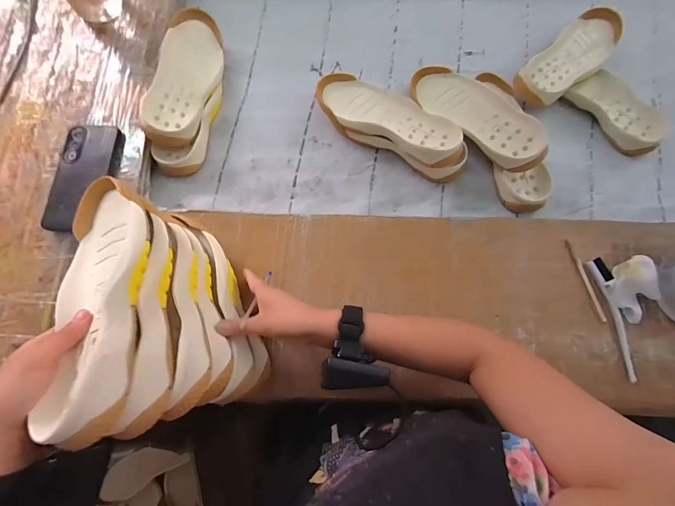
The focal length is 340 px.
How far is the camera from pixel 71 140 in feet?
1.703

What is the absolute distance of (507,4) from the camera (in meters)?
0.665

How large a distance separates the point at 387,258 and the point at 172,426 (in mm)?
484

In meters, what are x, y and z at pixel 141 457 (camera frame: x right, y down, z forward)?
(-0.488, 0.510, 0.846)

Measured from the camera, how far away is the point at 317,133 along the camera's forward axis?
59.1 cm

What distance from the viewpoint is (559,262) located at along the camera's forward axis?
48.8cm

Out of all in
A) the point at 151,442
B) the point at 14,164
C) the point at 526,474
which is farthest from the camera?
the point at 151,442

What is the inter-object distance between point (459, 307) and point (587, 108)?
1.407 ft

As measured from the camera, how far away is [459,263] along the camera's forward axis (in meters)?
0.490

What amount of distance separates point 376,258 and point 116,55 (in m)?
0.547

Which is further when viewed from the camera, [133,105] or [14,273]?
[133,105]

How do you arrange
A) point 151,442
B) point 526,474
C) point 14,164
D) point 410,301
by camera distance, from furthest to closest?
point 151,442 > point 14,164 > point 410,301 > point 526,474

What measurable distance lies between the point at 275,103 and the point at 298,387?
1.585ft

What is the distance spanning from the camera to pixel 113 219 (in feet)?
1.242

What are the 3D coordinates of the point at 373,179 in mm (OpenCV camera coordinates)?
(61, -123, 564)

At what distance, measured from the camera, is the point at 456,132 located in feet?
1.696

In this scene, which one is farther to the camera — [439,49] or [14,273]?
[439,49]

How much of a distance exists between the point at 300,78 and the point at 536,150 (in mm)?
423

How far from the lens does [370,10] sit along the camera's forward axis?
2.164 feet

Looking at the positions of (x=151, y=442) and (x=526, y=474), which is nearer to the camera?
(x=526, y=474)

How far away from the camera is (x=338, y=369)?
0.344 meters

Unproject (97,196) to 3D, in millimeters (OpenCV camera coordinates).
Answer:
(-261, -61, 376)

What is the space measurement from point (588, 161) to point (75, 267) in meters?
0.757
